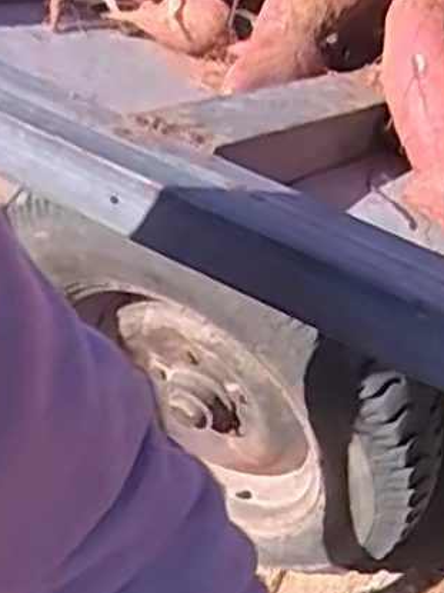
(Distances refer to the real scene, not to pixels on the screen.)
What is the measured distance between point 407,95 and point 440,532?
4.062 ft

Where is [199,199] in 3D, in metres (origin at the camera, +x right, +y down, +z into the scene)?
(-0.009, -0.043, 0.439)

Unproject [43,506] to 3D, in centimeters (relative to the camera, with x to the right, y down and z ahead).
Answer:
(-4.9, 5.8, 25.5)

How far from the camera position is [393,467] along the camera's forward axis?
1044mm

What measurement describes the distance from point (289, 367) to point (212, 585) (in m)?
0.73

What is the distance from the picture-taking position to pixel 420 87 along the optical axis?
0.58 meters

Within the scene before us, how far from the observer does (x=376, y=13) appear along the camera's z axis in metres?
0.70

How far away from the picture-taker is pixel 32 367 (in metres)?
0.25

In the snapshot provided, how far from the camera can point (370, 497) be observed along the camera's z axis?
107.9cm

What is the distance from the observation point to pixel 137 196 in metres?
0.45

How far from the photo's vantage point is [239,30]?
78.6cm

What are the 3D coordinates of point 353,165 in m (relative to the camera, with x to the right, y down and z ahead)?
(0.088, -0.086, 0.623)

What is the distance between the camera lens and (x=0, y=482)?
25.0cm

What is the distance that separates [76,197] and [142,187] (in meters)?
0.05

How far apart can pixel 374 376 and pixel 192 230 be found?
0.58 meters

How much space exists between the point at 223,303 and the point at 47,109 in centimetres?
53.8

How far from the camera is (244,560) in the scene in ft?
0.99
